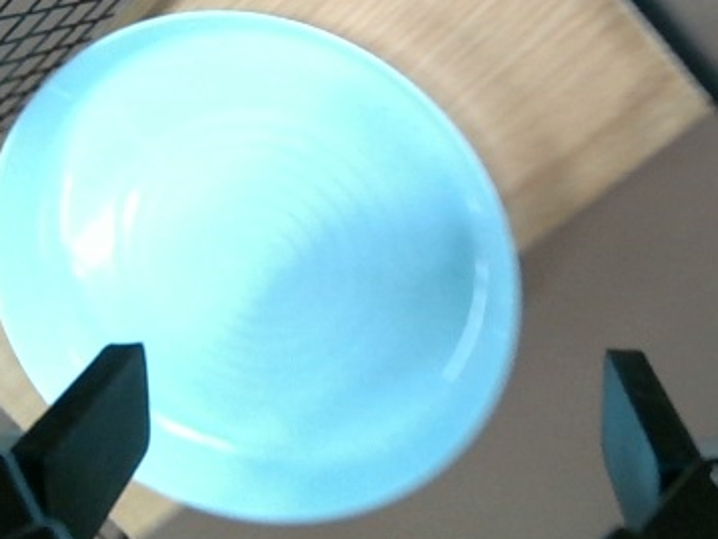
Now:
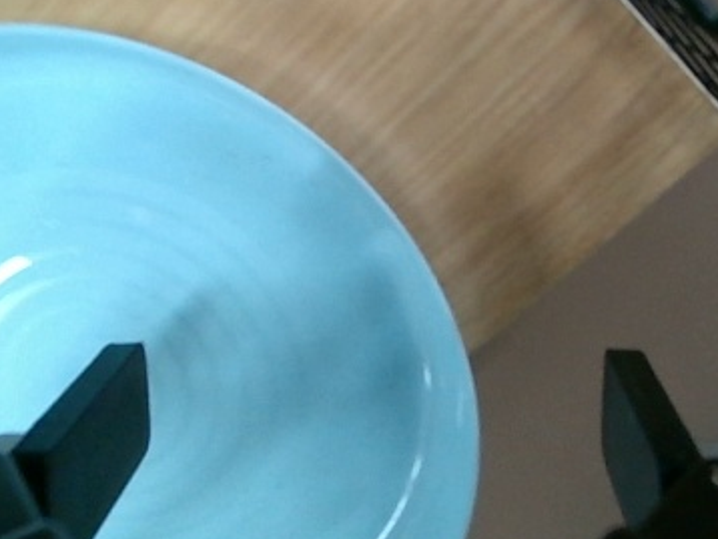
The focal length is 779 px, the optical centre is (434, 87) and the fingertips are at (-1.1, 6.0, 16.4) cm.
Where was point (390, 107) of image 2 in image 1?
[471, 79]
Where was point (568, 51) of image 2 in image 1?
[594, 48]
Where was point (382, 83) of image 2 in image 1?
[466, 62]
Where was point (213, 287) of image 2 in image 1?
[338, 192]
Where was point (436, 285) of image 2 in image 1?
[497, 205]
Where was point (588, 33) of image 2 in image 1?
[608, 36]
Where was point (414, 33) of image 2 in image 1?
[490, 30]
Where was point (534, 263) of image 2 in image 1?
[565, 194]
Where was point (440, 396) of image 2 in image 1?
[492, 284]
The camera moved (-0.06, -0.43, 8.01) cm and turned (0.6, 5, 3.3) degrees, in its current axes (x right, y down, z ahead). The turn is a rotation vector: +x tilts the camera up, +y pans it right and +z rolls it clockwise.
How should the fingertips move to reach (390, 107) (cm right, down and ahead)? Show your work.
Match in image 1: (471, 79)
Lens distortion: small
Without the rotation = (471, 79) rotated by (-0.6, -5, -3.3) degrees = (403, 87)
Parallax in y = 87 - 107 = -20 px
Pixels from centre = 87 - 87 = 0 px
Depth = (focal length * move down - pixels from centre * move ahead) / parallax = (779 * (-0.43) - 0 * 8.01) / (-20) = (-334.97 - 0) / (-20) = -334.97 / (-20) = 16.7 cm
Right of the camera = (x - centre x) * depth / focal length = (390 - 434) * 16.7 / 779 = -0.9 cm
Down from the camera = (y - centre y) * depth / focal length = (107 - 87) * 16.7 / 779 = 0.4 cm
Offset = (right, down, depth) - fingertips = (-0.9, 0.4, 16.7) - (-1.1, 6.0, 16.4) = (0.2, -5.6, 0.3) cm
Is that point where the fingertips would close? no
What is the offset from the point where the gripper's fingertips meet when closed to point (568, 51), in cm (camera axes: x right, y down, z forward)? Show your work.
Match in image 1: (594, 48)
Lens distortion: small
Without the rotation = (594, 48) rotated by (-0.6, -5, -3.3) degrees = (522, 50)
Parallax in x = 522 - 568 = -46 px
Pixels from centre = 522 - 434 = 88 px
Depth = (focal length * move right - pixels from centre * move ahead) / parallax = (779 * (-0.06) - 88 * 8.01) / (-46) = (-46.74 - 704.88) / (-46) = -751.62 / (-46) = 16.3 cm
Right of the camera = (x - centre x) * depth / focal length = (568 - 434) * 16.3 / 779 = 2.8 cm
Down from the camera = (y - centre y) * depth / focal length = (51 - 87) * 16.3 / 779 = -0.8 cm
Offset = (right, down, depth) - fingertips = (2.8, -0.8, 16.3) - (-1.1, 6.0, 16.4) = (3.9, -6.8, -0.1) cm
Is that point where the fingertips would close? no
